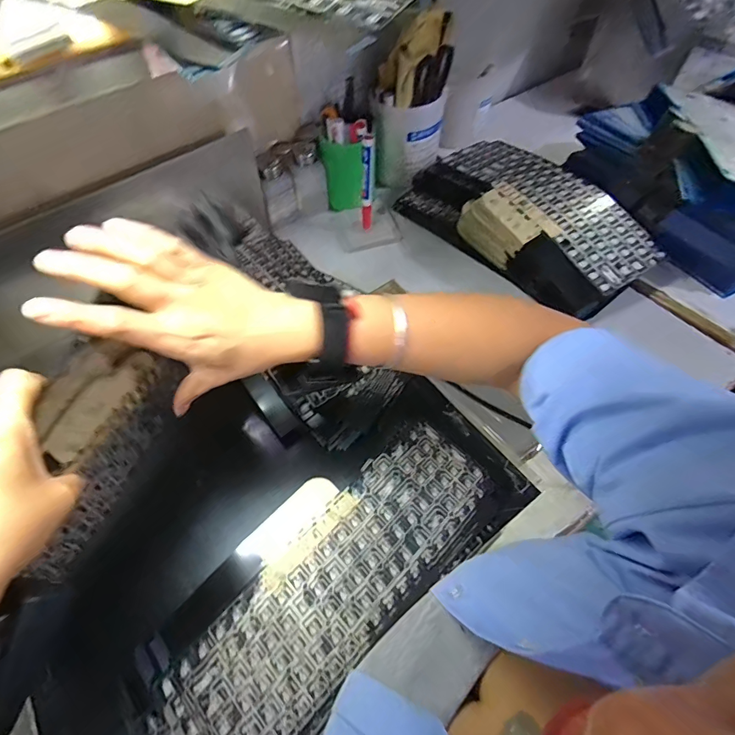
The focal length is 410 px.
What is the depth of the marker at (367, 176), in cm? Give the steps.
Edges: (368, 133), (367, 231)
True size parallel to the image plane ≈ 14.7 cm
Size in pixels = √((368 - 367)² + (231 - 133)²) = 98 px
Depth = focal length · true size / size in pixels = 410 · 14.7 / 98 = 61.5 cm
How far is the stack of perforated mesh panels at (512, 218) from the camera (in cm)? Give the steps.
Edges: (435, 161), (629, 285)
True size parallel to the image plane ≈ 33.1 cm
Size in pixels = √((629 - 435)² + (285 - 161)²) = 230 px
Depth = focal length · true size / size in pixels = 410 · 33.1 / 230 = 59.0 cm
